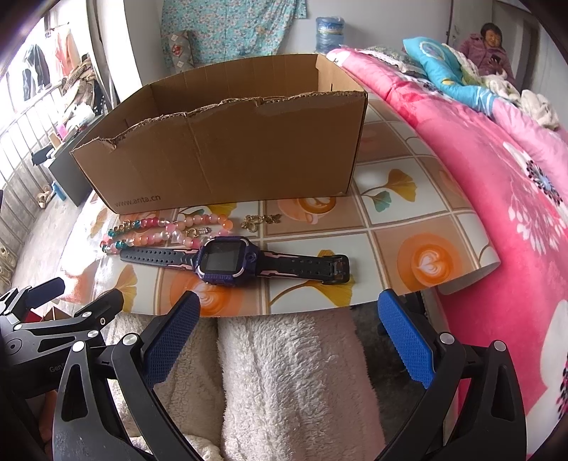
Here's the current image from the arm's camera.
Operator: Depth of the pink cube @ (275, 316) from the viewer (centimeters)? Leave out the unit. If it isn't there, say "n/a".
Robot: n/a
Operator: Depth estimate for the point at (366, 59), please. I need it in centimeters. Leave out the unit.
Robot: 51.0
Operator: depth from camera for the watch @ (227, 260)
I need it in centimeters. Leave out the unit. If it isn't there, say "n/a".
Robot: 15.4
